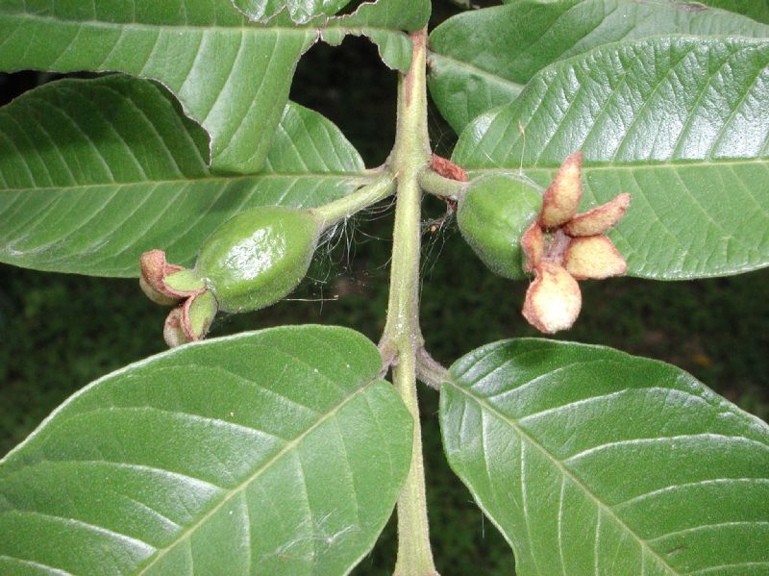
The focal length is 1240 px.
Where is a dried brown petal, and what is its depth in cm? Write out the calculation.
Location: (563, 193)
Endpoints: (549, 228), (579, 151)
Apparent span = √((579 - 549)² + (228 - 151)²) = 83 px
Real span ≈ 1.4 cm
Depth = focal length × real span / apparent span = 1240 × 1.4 / 83 = 20.9 cm
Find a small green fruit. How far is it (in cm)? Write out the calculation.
Location: (258, 257)
Endpoints: (209, 288), (315, 219)
Apparent span = √((315 - 209)² + (288 - 219)²) = 126 px
Real span ≈ 2.3 cm
Depth = focal length × real span / apparent span = 1240 × 2.3 / 126 = 22.6 cm
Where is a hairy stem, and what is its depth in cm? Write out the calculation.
Location: (356, 200)
Endpoints: (319, 219), (394, 180)
Apparent span = √((394 - 319)² + (219 - 180)²) = 85 px
Real span ≈ 1.6 cm
Depth = focal length × real span / apparent span = 1240 × 1.6 / 85 = 23.3 cm
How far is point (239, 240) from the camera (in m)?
0.222
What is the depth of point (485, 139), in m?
0.246
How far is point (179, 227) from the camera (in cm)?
25.9
